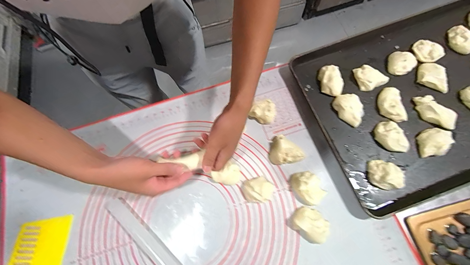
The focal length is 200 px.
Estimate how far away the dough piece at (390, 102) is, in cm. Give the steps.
Edge pixels: (393, 87), (393, 121)
Physical size: about 7.9 cm
Size in pixels = 121 - 87 = 34 px
Depth = focal length * physical size / size in pixels = 200 * 7.9 / 34 = 46.5 cm
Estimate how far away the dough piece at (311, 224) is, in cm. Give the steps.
Edge pixels: (294, 211), (326, 237)
Physical size: about 8.4 cm
Size in pixels = sqrt((326 - 294)^2 + (237 - 211)^2) = 41 px
Depth = focal length * physical size / size in pixels = 200 * 8.4 / 41 = 41.0 cm
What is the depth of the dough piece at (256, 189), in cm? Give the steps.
Edge pixels: (241, 189), (274, 189)
Physical size: about 7.1 cm
Size in pixels = 274 - 241 = 33 px
Depth = focal length * physical size / size in pixels = 200 * 7.1 / 33 = 43.0 cm
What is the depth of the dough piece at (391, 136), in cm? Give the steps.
Edge pixels: (378, 123), (407, 151)
Physical size: about 9.0 cm
Size in pixels = sqrt((407 - 378)^2 + (151 - 123)^2) = 40 px
Depth = focal length * physical size / size in pixels = 200 * 9.0 / 40 = 45.0 cm
